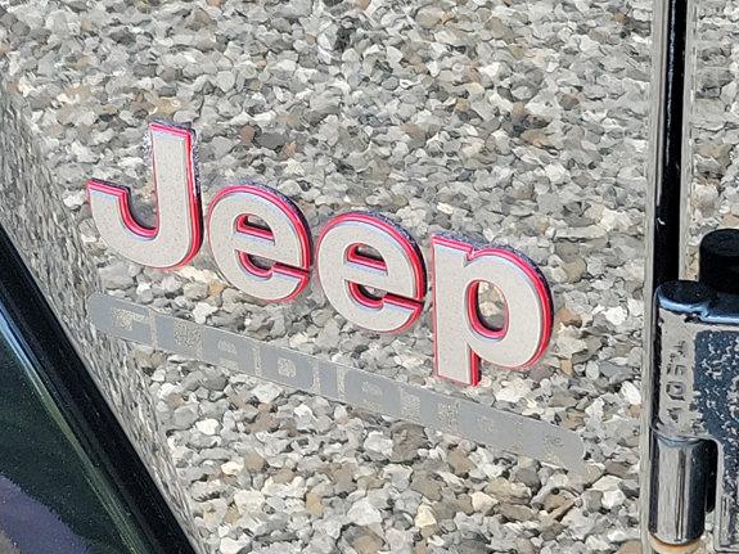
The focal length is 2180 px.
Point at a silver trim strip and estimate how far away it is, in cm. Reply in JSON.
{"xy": [338, 382], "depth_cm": 73.1}
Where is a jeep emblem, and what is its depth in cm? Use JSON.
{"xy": [338, 261], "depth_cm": 70.5}
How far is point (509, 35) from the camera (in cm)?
66.7
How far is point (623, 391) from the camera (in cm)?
68.8
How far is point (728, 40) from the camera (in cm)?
63.3
